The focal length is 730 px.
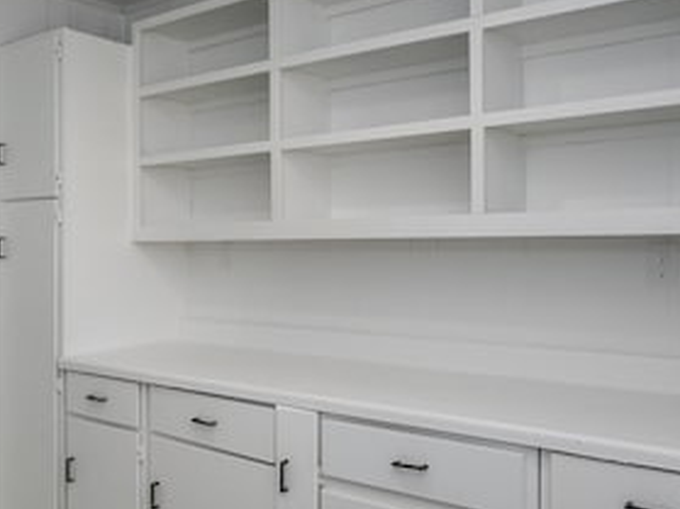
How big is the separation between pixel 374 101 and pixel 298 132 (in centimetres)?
31

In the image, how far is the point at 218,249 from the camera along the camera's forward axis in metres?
3.11

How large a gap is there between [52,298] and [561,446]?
194cm

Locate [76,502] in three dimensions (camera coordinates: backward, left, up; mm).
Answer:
(-2649, 978, -920)

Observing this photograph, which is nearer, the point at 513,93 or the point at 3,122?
the point at 513,93

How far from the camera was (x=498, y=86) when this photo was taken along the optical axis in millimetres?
2144

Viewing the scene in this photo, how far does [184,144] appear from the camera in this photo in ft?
10.3

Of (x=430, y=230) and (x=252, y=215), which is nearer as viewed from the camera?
(x=430, y=230)

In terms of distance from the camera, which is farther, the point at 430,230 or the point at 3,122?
the point at 3,122

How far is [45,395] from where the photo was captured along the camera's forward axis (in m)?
2.75

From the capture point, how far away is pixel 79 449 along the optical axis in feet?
8.66

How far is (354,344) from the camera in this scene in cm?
271

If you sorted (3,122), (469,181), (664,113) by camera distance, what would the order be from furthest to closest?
(3,122) > (469,181) > (664,113)

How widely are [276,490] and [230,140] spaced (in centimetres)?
154

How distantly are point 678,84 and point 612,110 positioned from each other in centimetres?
32

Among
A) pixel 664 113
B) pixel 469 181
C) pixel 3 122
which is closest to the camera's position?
pixel 664 113

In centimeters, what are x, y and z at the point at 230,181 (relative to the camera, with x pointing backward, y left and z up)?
(-306, 47, 31)

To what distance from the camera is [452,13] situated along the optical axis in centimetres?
245

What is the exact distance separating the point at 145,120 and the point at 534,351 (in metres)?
1.77

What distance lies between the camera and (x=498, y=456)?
5.67 feet

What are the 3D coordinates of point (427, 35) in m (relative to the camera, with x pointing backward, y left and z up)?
(-2.18, -0.26, 0.65)

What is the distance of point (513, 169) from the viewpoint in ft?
7.27

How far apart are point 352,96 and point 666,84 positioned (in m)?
1.07
